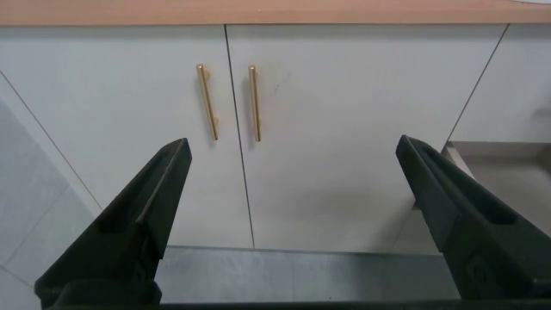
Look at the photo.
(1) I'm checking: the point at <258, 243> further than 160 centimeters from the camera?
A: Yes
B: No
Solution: B: No
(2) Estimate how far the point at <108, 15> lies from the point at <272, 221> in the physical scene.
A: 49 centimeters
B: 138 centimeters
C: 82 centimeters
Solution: A: 49 centimeters
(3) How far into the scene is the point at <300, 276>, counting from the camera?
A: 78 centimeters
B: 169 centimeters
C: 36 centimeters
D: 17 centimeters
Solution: A: 78 centimeters
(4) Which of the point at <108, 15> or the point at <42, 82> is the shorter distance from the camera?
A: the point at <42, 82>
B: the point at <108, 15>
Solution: B: the point at <108, 15>
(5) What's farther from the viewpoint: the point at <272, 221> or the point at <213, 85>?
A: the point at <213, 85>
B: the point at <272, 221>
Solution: B: the point at <272, 221>
